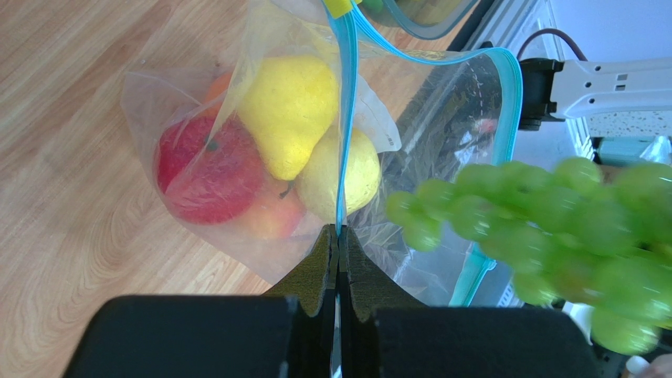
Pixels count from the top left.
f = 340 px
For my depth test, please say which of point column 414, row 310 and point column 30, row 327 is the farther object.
The farther one is point column 30, row 327.
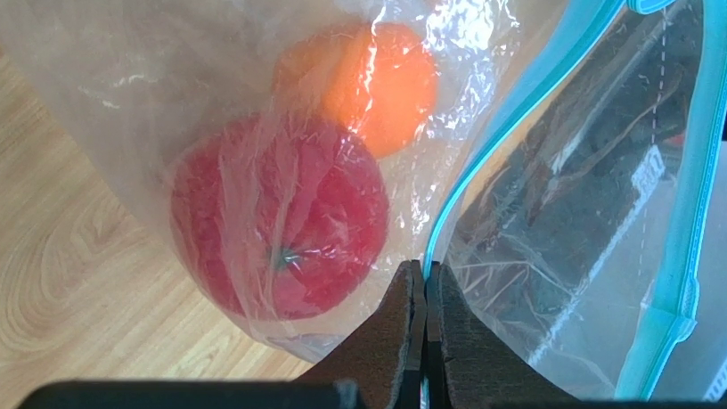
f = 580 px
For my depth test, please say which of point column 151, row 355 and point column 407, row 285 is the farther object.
The farther one is point column 151, row 355.
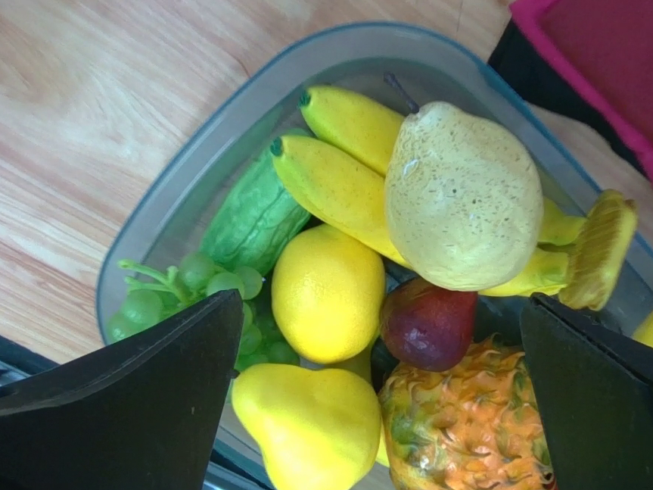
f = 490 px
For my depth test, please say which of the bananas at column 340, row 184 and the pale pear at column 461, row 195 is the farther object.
The farther one is the bananas.
